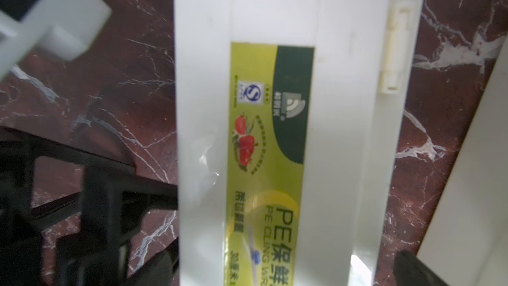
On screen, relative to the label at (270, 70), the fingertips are lower.
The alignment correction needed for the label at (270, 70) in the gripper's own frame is 5 mm left and 72 mm up.
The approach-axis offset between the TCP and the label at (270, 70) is 14 mm.
